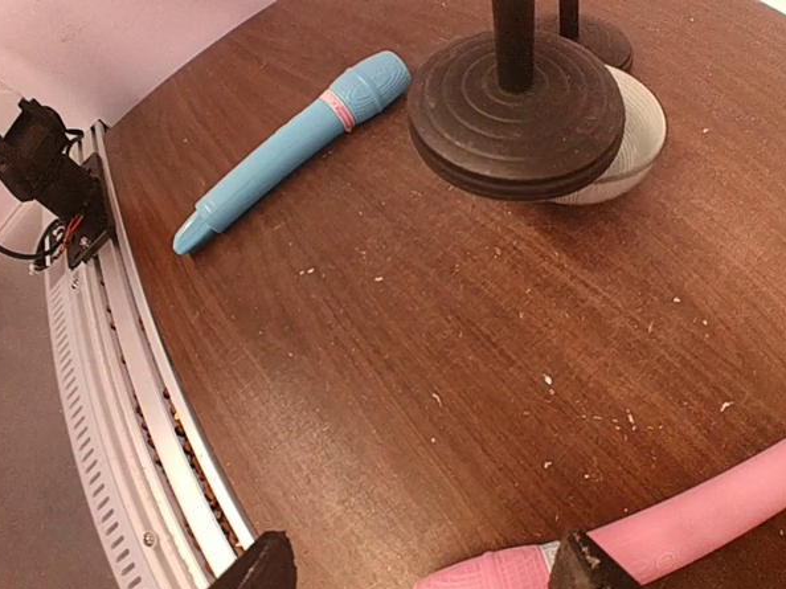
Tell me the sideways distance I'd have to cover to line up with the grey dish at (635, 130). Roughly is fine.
The left/right gap between the gripper fingers and the grey dish at (635, 130) measures 0.12 meters right.
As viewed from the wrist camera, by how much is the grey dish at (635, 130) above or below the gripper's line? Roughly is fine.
In the wrist view, the vertical jog that puts the tool tip in line with the grey dish at (635, 130) is 0.09 meters up.
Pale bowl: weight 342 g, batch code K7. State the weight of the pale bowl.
342 g
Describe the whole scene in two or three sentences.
A worn brown wood-grain surface with small pale marks fills most of the view, with a blue microphone-shaped object at the upper left and a pink one at the lower right. Dark round discs with upright posts stand near the top, partly hiding a pale bowl. A curved white metal rail with a black device and wires runs along the left side, and dark gripper fingers show at the bottom edge.
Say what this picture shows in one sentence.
A brown wood-grain tabletop holds a blue and a pink microphone-shaped object, dark round discs with posts, and a pale bowl, with a white metal rail along the left edge.
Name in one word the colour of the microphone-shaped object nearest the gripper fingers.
Pink
